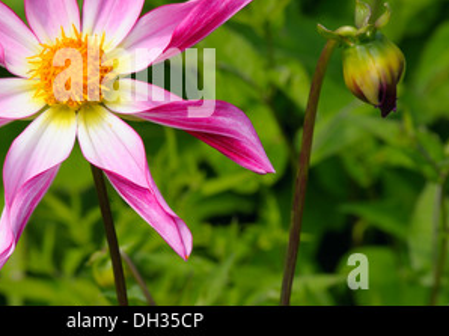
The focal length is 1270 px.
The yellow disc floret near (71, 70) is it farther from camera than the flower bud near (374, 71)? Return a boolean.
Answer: True
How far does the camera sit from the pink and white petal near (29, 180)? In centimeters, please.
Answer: About 27.1 cm
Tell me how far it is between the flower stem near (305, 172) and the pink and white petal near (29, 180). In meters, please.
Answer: About 0.061 m
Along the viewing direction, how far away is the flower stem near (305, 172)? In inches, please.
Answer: About 11.0 in
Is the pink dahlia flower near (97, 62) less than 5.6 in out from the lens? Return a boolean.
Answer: False
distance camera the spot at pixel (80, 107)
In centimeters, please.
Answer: About 30.8 cm
